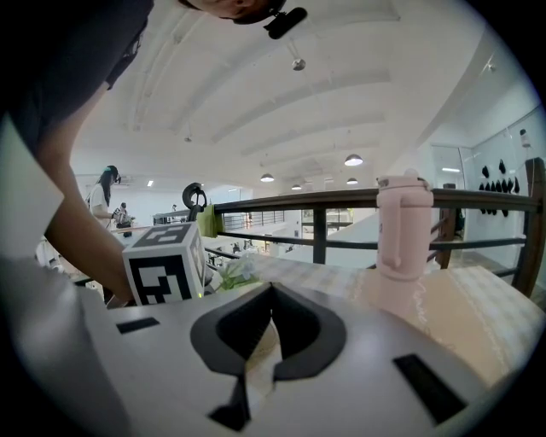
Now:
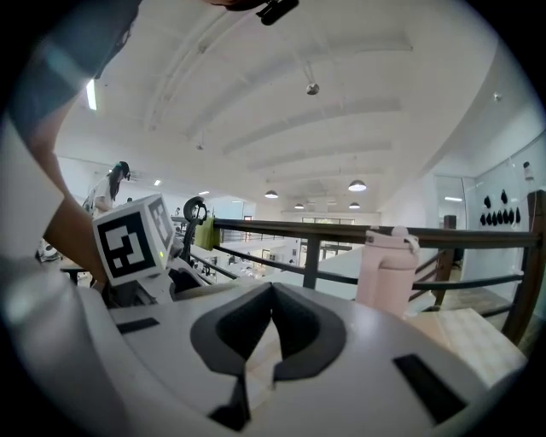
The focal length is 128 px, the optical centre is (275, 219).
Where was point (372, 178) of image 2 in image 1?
[368, 152]
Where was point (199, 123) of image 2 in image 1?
[183, 114]
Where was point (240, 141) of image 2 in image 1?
[228, 127]
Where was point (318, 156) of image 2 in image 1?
[311, 133]
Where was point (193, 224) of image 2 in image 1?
[194, 212]
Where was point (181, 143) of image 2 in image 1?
[168, 138]
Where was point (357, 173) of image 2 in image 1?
[352, 148]
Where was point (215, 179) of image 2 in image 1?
[208, 170]
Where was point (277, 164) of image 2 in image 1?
[269, 146]
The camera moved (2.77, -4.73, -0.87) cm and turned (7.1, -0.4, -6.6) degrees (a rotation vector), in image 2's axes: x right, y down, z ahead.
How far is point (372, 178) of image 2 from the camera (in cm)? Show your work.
Match in image 1: (368, 152)
Lens distortion: too large to triangulate
Depth ≈ 460.6 cm
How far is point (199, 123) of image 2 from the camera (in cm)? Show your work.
Match in image 1: (183, 114)
Lens distortion: too large to triangulate
Depth ≈ 284.7 cm
